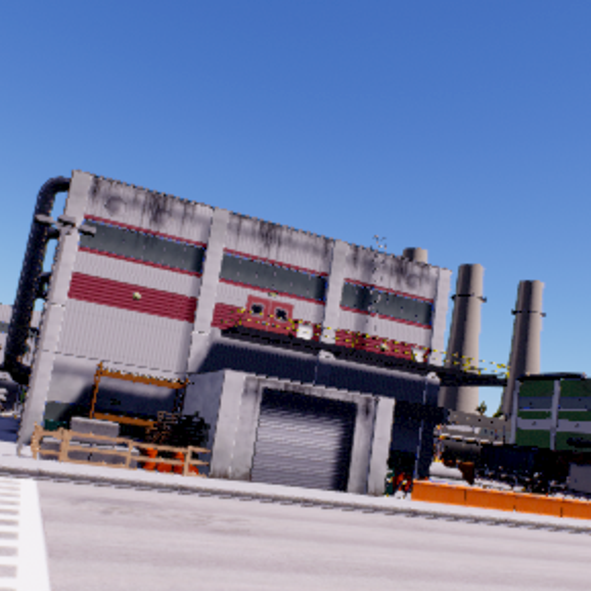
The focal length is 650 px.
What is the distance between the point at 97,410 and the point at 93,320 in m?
4.98

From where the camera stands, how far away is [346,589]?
11905 millimetres

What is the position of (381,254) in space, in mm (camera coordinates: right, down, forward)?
(5678, -2468, 43307)

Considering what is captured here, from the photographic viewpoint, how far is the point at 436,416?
41.5 m

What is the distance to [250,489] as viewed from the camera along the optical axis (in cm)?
2607

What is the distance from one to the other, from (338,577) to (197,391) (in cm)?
2244

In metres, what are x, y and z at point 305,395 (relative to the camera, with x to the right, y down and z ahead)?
(0.50, 5.03, 31.59)

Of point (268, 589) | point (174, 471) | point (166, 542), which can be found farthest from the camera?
point (174, 471)

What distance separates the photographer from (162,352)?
36.9 metres

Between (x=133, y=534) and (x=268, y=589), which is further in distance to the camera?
(x=133, y=534)

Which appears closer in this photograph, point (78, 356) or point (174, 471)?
point (174, 471)

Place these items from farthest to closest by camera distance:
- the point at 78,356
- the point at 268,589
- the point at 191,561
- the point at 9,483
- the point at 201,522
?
the point at 78,356, the point at 9,483, the point at 201,522, the point at 191,561, the point at 268,589

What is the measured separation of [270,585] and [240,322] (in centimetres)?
2443

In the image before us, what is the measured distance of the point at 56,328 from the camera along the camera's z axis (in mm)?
34778

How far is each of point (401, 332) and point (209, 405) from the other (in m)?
16.3

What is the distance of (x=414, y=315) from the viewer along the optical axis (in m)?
43.7

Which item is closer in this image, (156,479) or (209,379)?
(156,479)

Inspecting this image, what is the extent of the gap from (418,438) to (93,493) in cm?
2659

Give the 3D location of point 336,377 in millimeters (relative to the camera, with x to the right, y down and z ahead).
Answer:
(2571, 5340, 40787)

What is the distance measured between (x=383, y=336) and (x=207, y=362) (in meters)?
11.8

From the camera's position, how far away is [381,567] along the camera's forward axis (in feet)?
48.0

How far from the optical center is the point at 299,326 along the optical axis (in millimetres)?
40289

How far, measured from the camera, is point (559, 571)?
1771cm
